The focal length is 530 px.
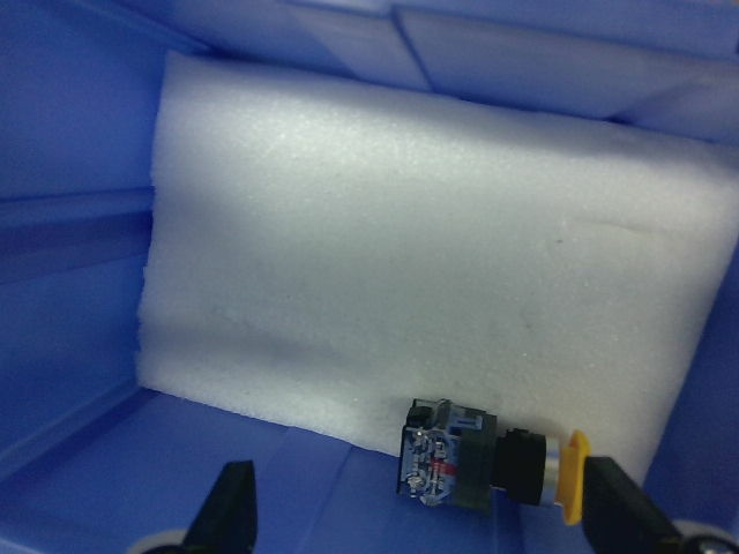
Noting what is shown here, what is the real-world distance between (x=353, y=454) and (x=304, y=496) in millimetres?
41

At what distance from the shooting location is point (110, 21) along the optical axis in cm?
20.3

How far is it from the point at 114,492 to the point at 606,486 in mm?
176

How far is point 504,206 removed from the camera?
229mm

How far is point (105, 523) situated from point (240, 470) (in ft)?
0.287

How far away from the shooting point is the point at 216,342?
10.51 inches

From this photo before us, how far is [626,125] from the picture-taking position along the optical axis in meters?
0.215

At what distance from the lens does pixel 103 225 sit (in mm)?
235

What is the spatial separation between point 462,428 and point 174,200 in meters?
0.170

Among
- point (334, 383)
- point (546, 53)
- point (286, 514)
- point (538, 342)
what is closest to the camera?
point (546, 53)

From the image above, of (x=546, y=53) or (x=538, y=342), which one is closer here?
(x=546, y=53)

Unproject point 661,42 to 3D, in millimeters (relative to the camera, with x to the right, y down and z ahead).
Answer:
(62, -50, 115)

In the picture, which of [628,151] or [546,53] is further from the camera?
[628,151]

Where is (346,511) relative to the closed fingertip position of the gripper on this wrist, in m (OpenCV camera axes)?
(-0.023, 0.040, 0.061)

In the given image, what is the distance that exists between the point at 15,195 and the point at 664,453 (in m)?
0.281

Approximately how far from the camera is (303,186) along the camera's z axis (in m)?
0.243

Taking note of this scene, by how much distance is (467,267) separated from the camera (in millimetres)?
237

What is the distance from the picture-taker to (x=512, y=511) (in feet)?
0.800

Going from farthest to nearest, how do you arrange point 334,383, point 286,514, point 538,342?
point 334,383 → point 538,342 → point 286,514

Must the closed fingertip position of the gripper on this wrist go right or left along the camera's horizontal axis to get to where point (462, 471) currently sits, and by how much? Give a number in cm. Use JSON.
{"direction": "right", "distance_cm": 2.5}

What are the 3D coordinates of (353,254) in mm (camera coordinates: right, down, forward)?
(-10, -10, 245)

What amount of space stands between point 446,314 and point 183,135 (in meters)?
0.148

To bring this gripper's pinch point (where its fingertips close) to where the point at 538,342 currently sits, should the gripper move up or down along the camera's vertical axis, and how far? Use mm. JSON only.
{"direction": "up", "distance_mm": 29}

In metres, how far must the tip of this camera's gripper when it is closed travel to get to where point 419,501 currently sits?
0.089

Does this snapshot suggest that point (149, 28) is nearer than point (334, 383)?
Yes

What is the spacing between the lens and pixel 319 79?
233mm

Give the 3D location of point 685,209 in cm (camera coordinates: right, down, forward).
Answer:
(12.6, -2.7, 21.6)
